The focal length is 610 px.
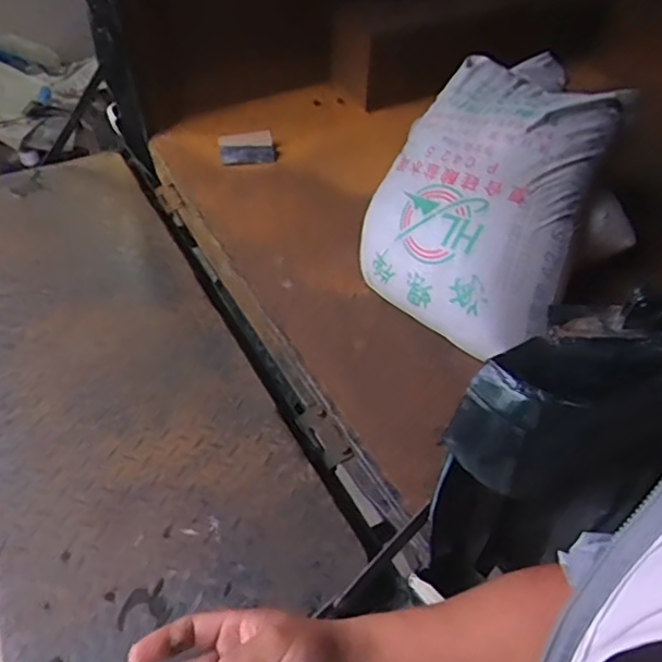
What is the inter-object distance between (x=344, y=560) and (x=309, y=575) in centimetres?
5.1

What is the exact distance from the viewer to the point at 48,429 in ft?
3.268

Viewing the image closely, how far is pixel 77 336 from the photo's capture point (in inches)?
46.42

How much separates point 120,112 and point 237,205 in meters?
0.505

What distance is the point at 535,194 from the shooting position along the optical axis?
110.4cm

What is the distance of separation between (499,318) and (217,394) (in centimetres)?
50.9

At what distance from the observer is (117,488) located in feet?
3.012

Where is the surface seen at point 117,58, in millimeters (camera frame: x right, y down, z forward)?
(-568, -724, 1630)

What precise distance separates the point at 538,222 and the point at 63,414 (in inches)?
34.55

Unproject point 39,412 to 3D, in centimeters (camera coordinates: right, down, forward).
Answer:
(-48.6, 13.5, 102.4)

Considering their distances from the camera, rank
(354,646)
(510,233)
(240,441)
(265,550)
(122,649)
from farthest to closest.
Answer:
(510,233), (240,441), (265,550), (122,649), (354,646)

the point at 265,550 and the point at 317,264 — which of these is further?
the point at 317,264

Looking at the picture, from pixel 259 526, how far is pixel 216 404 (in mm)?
255

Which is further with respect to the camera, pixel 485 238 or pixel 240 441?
pixel 485 238

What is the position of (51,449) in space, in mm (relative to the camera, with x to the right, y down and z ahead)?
(-441, 186, 969)

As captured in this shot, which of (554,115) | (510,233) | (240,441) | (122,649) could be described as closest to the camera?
(122,649)

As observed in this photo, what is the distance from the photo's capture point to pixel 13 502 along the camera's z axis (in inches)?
34.89

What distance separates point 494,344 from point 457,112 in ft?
1.791

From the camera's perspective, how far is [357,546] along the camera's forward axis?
84.7cm

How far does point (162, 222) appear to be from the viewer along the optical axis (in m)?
1.482

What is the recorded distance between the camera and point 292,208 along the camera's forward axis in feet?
5.016

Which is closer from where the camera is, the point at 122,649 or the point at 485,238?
the point at 122,649

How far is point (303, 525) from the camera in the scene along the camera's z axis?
86.5cm
